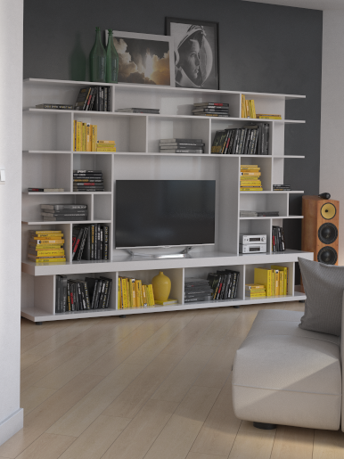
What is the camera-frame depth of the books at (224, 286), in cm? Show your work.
Edge pixels: (224, 270), (222, 299)
True size parallel to the image plane ≈ 27.6 cm
Apparent size = sqrt((224 - 222)^2 + (299 - 270)^2) = 29 px
Focal length ≈ 790 px
Depth = focal length * true size / apparent size = 790 * 27.6 / 29 = 751.9 cm
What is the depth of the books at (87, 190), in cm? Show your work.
Edge pixels: (73, 189), (104, 190)
True size parallel to the image plane ≈ 27.7 cm
Apparent size = sqrt((104 - 73)^2 + (190 - 189)^2) = 31 px
Depth = focal length * true size / apparent size = 790 * 27.7 / 31 = 705.9 cm
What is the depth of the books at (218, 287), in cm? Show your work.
Edge pixels: (218, 272), (216, 299)
True size parallel to the image plane ≈ 26.8 cm
Apparent size = sqrt((218 - 216)^2 + (299 - 272)^2) = 27 px
Depth = focal length * true size / apparent size = 790 * 26.8 / 27 = 784.1 cm
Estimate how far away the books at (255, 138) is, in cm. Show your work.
Edge pixels: (257, 123), (257, 154)
True size parallel to the image plane ≈ 31.0 cm
Apparent size = 154 - 123 = 31 px
Depth = focal length * true size / apparent size = 790 * 31.0 / 31 = 790.0 cm
